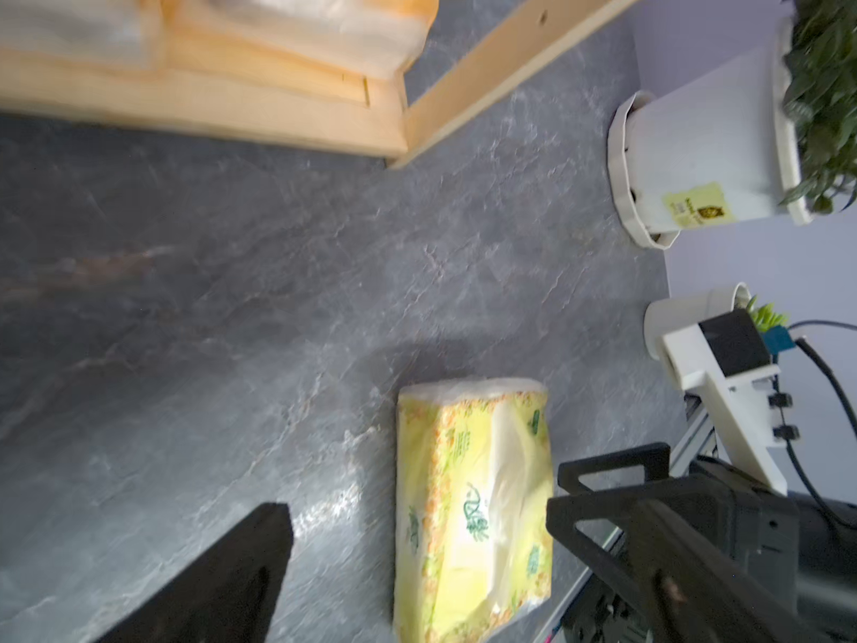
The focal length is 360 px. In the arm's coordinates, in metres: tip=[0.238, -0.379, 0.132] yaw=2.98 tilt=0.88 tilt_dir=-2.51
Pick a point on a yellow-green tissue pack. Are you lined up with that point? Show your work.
Yellow-green tissue pack: at (475, 461)
Where the gripper would land if it went straight down: (309, 447)
Gap right in the picture ≈ 0.070 m
Gap up in the picture ≈ -0.009 m
Picture right, in the arm's axes = (cos(yaw), sin(yaw)) = (cos(2.98), sin(2.98)) = (-0.987, 0.161)
Picture up, in the arm's axes = (-sin(yaw), cos(yaw)) = (-0.161, -0.987)
Move = gap right × picture right + gap up × picture up = 0.070 × (-0.987, 0.161) + (-0.009) × (-0.161, -0.987) = (-0.068, 0.020) m
New position = tip + move = (0.238, -0.379) + (-0.068, 0.020) = (0.170, -0.359) m
Distance to move = √((-0.068)² + 0.020²) = 0.071 m
Lined up (within 0.02 m)? 0.071 ≥ 0.02, so no
